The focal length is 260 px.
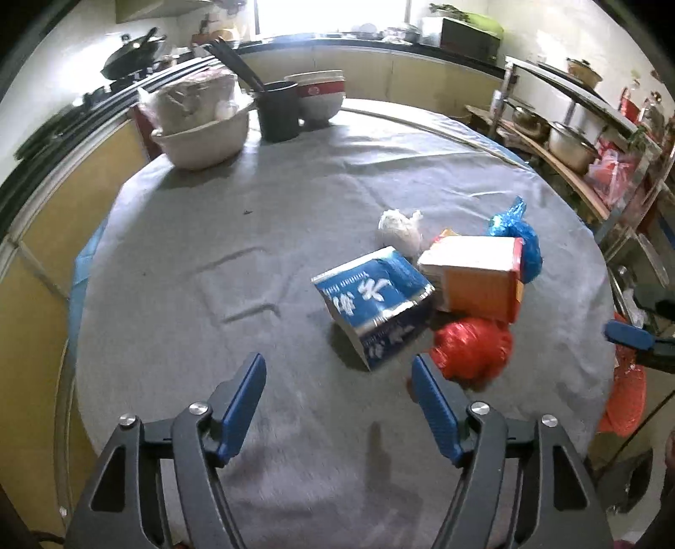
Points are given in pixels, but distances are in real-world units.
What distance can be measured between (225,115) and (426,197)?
1.002 ft

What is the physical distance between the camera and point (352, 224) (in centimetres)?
27.4

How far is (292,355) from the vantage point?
193mm

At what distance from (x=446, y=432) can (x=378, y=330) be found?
101mm

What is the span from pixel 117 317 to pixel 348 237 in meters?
0.264

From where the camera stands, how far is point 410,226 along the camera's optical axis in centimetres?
22.4

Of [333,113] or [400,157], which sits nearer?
[400,157]

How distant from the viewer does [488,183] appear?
0.346 meters

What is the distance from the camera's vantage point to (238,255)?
0.246 m

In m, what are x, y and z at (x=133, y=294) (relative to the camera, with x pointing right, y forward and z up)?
(-0.219, 0.216, -0.005)

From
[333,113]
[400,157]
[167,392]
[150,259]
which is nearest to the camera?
[167,392]

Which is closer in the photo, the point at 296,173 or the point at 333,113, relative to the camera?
the point at 296,173

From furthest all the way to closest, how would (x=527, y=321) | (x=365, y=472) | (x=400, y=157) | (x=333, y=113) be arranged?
(x=333, y=113) > (x=400, y=157) > (x=527, y=321) > (x=365, y=472)

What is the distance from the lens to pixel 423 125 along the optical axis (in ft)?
1.497

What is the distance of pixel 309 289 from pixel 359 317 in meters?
0.071

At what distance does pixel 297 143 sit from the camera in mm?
385

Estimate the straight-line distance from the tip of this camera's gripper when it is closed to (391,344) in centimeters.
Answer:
6.8

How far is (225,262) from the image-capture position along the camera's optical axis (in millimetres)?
241

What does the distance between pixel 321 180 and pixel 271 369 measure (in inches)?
9.73

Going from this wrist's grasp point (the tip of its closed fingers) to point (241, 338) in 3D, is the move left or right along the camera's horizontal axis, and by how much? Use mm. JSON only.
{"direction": "left", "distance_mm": 77}

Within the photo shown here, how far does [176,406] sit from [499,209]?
44.1 centimetres

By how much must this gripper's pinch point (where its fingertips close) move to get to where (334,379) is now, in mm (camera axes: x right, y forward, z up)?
(-2, 54, -31)

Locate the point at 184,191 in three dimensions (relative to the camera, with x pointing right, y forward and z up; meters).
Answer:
(-0.225, 0.315, 0.145)

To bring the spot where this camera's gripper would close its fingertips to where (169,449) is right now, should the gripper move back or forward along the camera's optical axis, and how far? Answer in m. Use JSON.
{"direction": "back", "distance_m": 0.071}

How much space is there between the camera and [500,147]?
0.460m

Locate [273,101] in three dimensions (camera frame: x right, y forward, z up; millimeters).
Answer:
(-105, 336, 311)

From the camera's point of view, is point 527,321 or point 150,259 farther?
point 150,259
